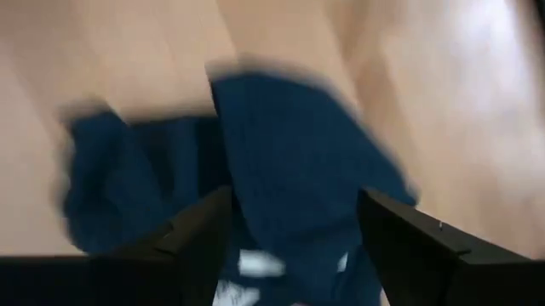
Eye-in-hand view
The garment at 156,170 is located 132 millimeters from the end effector's fingertips.
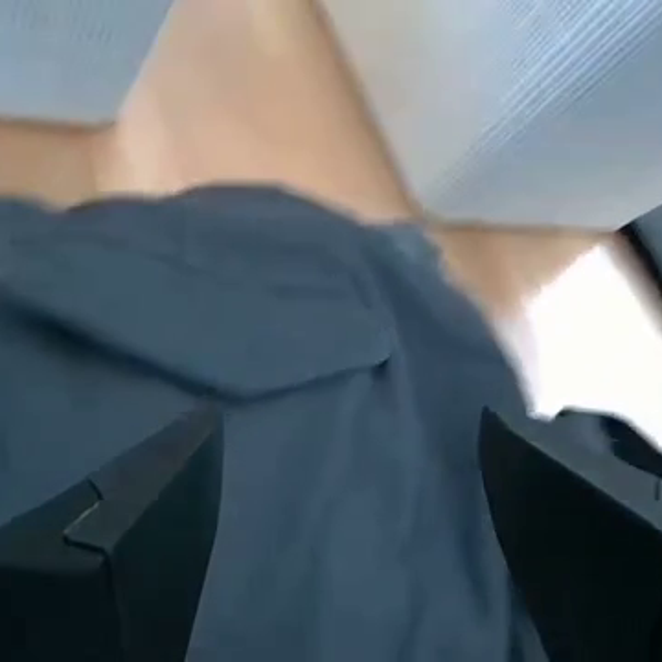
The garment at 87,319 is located 114 millimeters from the end effector's fingertips.
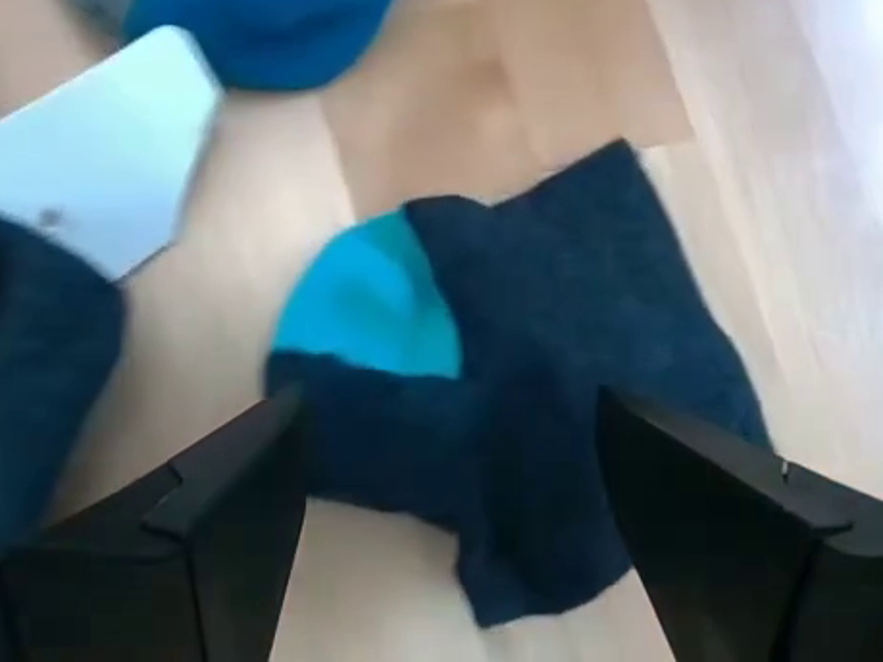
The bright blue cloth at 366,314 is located 39 millimeters from the end effector's fingertips.
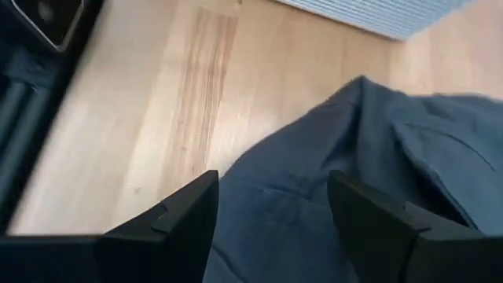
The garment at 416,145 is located 67 millimeters from the end effector's fingertips.
